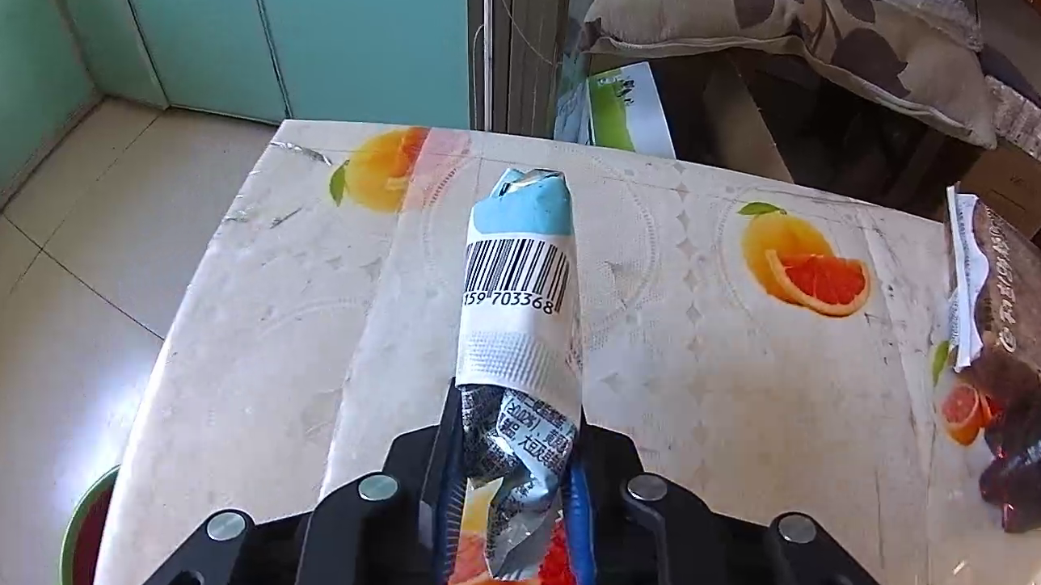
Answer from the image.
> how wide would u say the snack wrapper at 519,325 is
approximately 2.3 centimeters
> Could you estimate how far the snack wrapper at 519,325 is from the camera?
approximately 9.0 centimeters
